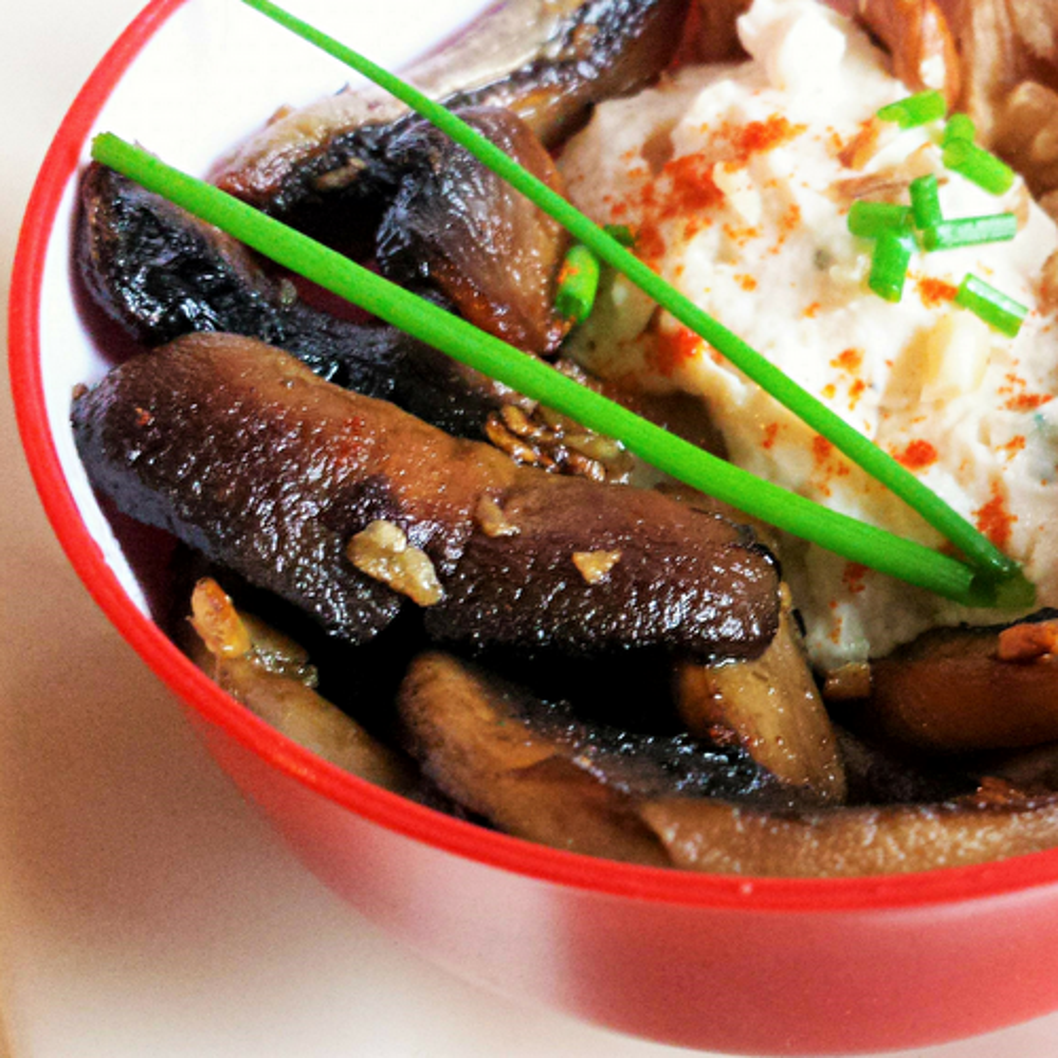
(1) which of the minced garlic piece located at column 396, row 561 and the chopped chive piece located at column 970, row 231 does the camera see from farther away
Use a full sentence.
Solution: Of the minced garlic piece located at column 396, row 561 and the chopped chive piece located at column 970, row 231, the more distant from the viewpoint is the chopped chive piece.
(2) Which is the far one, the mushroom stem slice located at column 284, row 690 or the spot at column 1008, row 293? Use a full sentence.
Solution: Between the mushroom stem slice located at column 284, row 690 and the spot at column 1008, row 293, the greater distance from the camera belongs to the spot at column 1008, row 293.
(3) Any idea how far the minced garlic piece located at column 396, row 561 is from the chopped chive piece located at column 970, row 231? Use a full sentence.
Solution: Taking depth into account, the minced garlic piece located at column 396, row 561 and the chopped chive piece located at column 970, row 231 are 72 millimetres apart.
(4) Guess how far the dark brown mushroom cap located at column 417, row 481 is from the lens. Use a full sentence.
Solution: The dark brown mushroom cap located at column 417, row 481 has a depth from the camera of 151 millimetres.
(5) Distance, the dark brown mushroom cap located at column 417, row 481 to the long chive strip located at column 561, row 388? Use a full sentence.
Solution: The distance of the dark brown mushroom cap located at column 417, row 481 from the long chive strip located at column 561, row 388 is about 14 millimetres.
